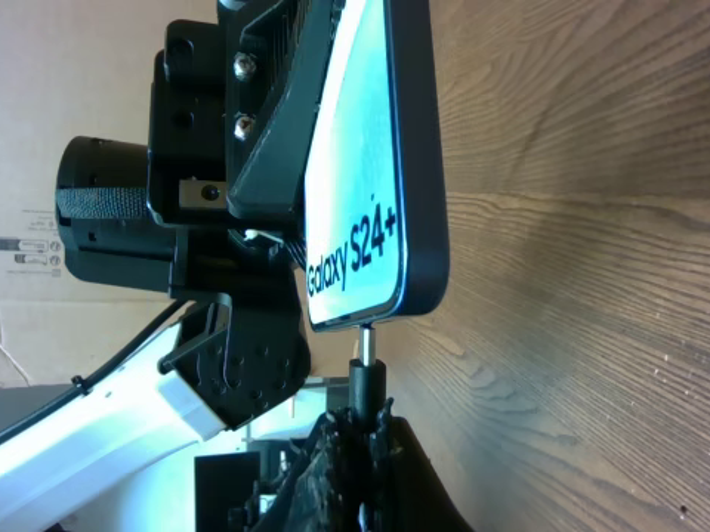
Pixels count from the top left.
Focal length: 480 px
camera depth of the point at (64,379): 87 cm
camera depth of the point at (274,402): 27 cm
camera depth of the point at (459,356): 50 cm
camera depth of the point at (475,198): 47 cm
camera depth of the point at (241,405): 27 cm
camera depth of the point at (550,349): 35 cm
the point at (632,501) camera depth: 27 cm
